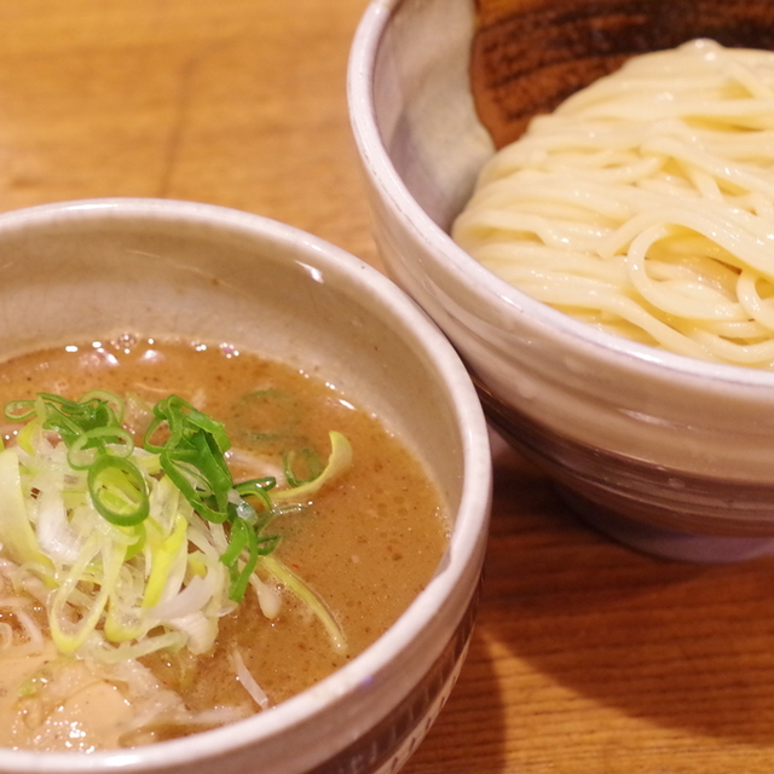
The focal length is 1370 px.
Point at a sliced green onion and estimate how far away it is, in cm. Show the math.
Location: (119, 491)
Edges: (99, 457), (137, 523)
Size in the image = sqrt((137 - 99)**2 + (523 - 457)**2) = 76 px
True size ~ 1.5 cm
Distance from the camera = focal length * true size / size in the image = 1370 * 1.5 / 76 = 27.0 cm
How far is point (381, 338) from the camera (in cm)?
30.1
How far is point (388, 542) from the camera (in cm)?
28.6
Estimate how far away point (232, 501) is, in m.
0.28
